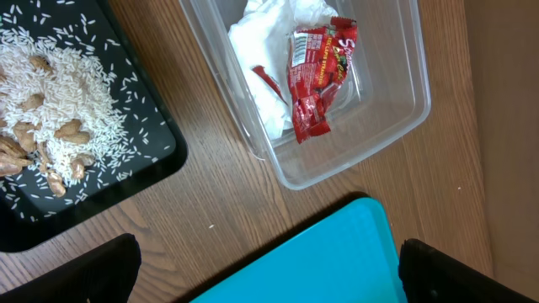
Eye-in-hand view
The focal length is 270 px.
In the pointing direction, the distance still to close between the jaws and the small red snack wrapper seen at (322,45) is 21.6 centimetres.
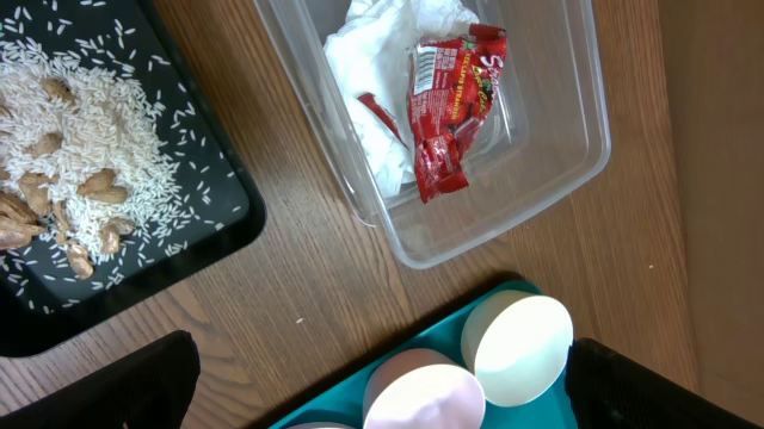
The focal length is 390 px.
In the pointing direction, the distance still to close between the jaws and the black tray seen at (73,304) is 14.8 centimetres.
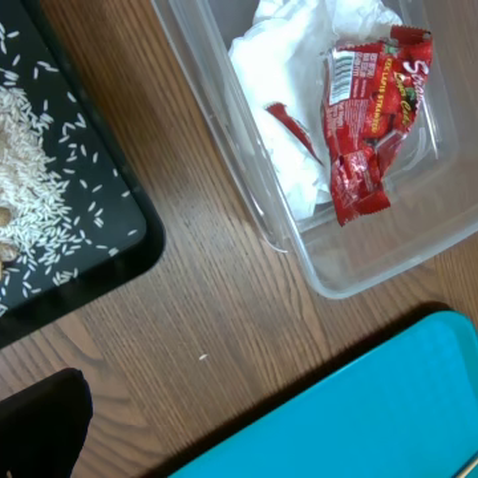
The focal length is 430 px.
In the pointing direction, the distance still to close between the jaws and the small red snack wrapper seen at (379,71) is 21.6 centimetres.
